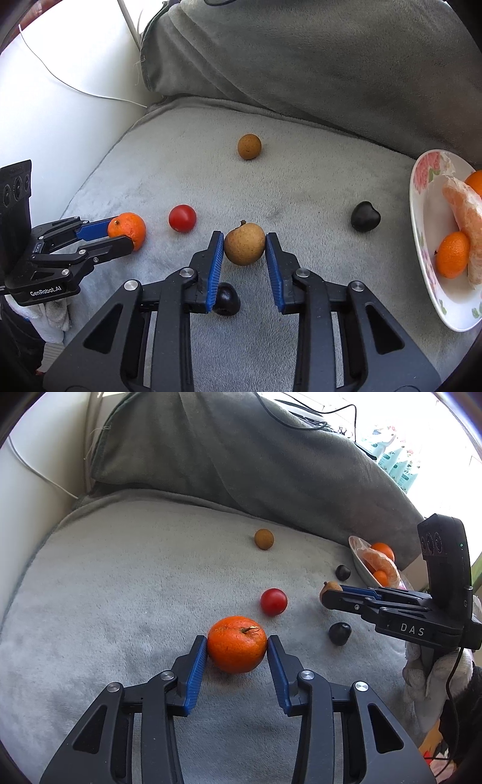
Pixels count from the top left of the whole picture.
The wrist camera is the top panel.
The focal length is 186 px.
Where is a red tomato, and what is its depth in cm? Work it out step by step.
Location: (182, 218)
Endpoints: (183, 204), (183, 233)
Apparent size = 233 − 204 = 29 px
Real size ≈ 2.5 cm
Distance = focal length × real size ÷ apparent size = 186 × 2.5 ÷ 29 = 16.0 cm
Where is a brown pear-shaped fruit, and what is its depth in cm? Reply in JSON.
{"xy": [245, 244], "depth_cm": 10.8}
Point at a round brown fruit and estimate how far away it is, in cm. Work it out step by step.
Location: (249, 146)
Endpoints: (236, 146), (261, 146)
Apparent size = 261 − 236 = 25 px
Real size ≈ 2.6 cm
Distance = focal length × real size ÷ apparent size = 186 × 2.6 ÷ 25 = 19.3 cm
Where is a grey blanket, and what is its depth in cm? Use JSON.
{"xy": [301, 181], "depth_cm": 16.4}
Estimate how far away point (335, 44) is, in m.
0.106
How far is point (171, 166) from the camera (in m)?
0.220
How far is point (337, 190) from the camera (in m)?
0.149
